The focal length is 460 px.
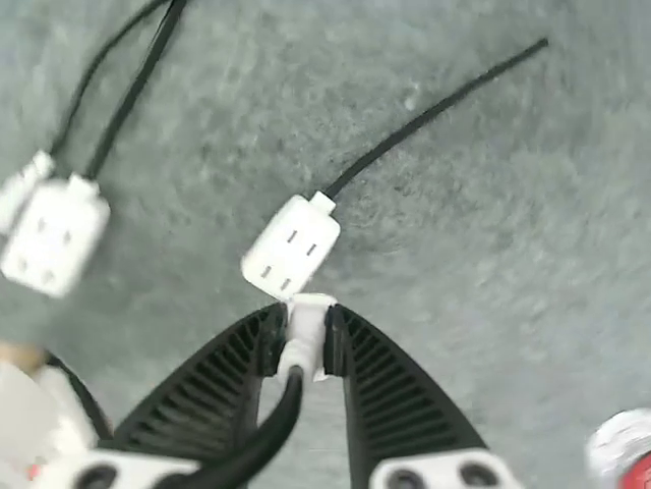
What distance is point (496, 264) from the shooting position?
272 mm

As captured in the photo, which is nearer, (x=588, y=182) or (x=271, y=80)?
(x=271, y=80)

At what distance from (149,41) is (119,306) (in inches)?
5.23

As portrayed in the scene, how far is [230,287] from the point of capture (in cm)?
25.1

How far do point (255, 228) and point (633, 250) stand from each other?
23.0 cm

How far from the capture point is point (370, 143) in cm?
23.9

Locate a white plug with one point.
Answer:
(306, 337)

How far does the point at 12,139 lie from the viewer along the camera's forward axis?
0.212 meters

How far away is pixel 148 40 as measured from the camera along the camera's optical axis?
0.688ft

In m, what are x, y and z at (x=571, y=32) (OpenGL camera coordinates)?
(0.122, 0.110, -0.238)

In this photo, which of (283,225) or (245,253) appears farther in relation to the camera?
(245,253)

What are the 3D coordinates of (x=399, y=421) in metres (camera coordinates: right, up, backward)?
(0.012, -0.033, -0.086)

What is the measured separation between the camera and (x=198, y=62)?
0.707 ft

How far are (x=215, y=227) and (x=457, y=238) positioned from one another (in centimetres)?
13.5

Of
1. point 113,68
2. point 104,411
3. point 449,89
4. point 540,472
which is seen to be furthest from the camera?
point 540,472

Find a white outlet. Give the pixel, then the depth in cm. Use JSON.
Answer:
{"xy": [292, 248], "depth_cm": 22.6}

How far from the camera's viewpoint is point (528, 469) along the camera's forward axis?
32.6 centimetres

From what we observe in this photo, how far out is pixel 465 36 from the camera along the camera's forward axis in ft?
0.758

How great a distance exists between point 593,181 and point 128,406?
0.297 metres
